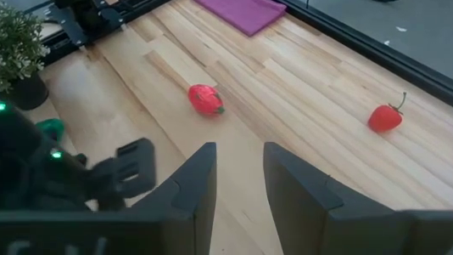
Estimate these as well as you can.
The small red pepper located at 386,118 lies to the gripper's right.
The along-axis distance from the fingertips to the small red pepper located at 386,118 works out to 0.291 m.
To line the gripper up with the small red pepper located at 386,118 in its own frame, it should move 0.249 m to the right and 0.115 m down.
